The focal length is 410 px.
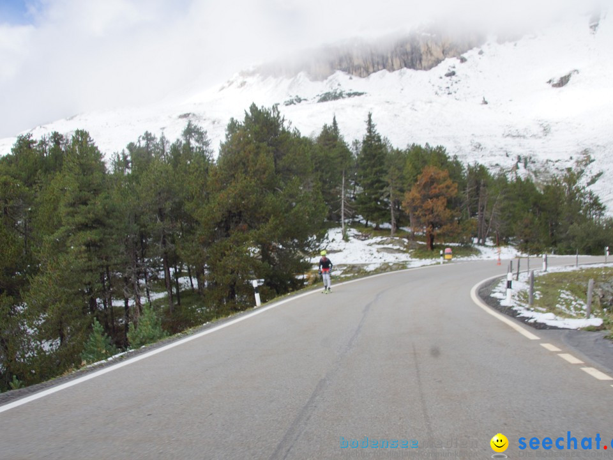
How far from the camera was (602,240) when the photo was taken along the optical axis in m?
52.5

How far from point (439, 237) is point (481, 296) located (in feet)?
101

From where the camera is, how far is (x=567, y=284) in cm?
2071

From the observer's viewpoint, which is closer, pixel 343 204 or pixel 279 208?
pixel 279 208

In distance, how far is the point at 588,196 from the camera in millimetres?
67892

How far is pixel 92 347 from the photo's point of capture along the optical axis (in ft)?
43.4

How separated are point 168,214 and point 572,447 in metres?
27.3

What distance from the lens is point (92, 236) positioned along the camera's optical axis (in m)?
20.3

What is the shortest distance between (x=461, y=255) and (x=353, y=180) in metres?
24.1

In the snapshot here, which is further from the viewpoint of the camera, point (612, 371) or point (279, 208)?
point (279, 208)

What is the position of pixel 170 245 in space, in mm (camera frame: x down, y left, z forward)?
(997, 9085, 27292)

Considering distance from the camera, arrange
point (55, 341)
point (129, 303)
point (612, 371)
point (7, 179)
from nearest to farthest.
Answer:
point (612, 371), point (55, 341), point (7, 179), point (129, 303)

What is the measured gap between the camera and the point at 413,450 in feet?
9.81

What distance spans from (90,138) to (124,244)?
1033 centimetres

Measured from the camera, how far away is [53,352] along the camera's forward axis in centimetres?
1768

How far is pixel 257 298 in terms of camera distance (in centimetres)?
1452

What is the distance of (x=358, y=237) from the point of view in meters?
51.5

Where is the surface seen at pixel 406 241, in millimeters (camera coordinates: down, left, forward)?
(1319, -11230, 46750)

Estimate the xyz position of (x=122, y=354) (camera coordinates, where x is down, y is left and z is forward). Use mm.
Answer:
(2089, 3075, 6806)

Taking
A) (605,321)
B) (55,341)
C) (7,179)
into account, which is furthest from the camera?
(7,179)

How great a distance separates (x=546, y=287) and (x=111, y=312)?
2282 cm

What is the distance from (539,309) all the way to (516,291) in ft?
18.3

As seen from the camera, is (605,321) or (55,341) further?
(55,341)
